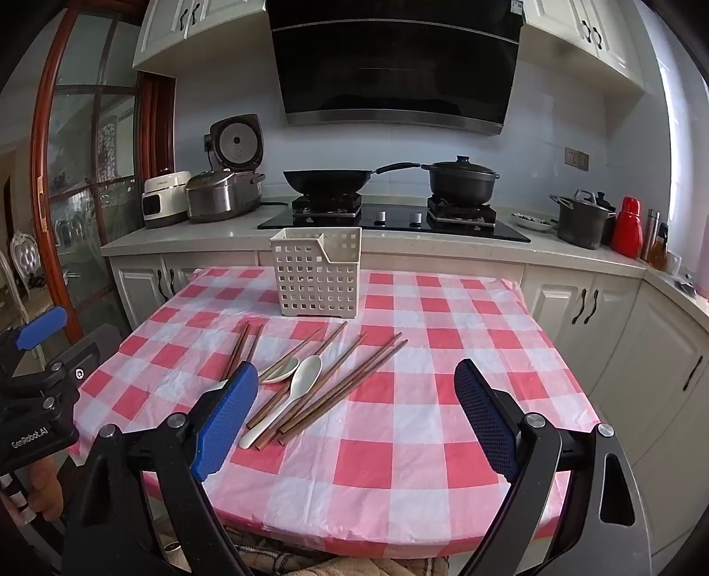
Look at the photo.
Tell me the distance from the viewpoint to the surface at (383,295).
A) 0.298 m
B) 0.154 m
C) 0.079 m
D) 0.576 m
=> D)
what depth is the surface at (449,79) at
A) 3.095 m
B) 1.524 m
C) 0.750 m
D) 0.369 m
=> C)
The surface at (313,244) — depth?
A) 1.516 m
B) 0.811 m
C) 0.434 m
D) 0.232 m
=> C)
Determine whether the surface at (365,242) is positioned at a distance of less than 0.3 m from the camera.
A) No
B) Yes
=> A)
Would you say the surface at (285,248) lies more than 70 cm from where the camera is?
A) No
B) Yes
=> A)
